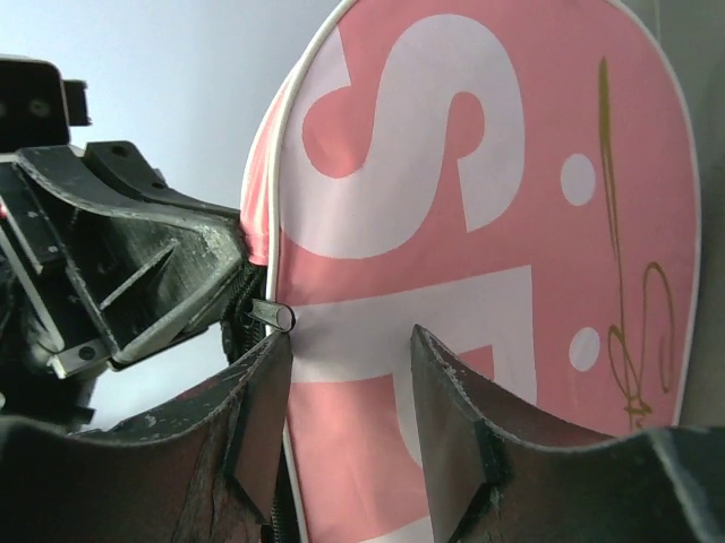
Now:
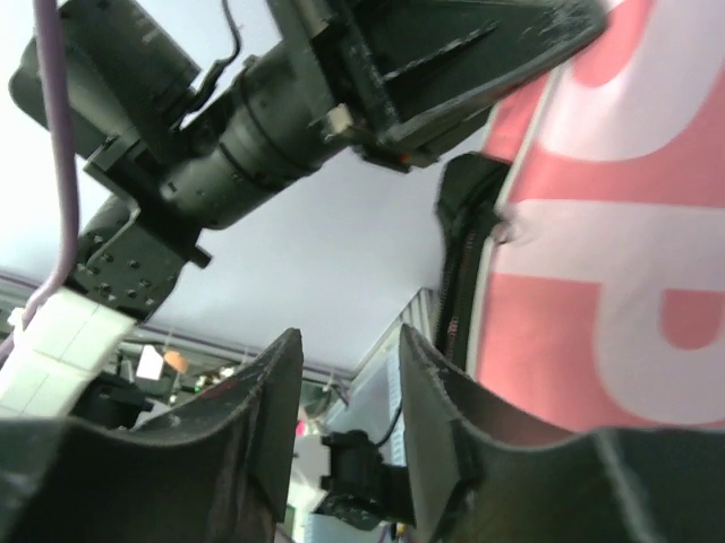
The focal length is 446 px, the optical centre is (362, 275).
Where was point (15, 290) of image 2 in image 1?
out of view
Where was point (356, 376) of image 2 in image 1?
hidden
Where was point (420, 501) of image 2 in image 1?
on the gripper
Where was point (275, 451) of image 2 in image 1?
on the gripper
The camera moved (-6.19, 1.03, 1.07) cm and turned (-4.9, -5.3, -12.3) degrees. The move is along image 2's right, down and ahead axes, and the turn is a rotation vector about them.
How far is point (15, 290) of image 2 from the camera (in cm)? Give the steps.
In image 1: out of view, so can't triangulate
Depth by eye ≈ 70.4 cm
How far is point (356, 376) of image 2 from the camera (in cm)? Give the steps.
In image 1: hidden, so can't triangulate
Depth by eye ≈ 87.4 cm
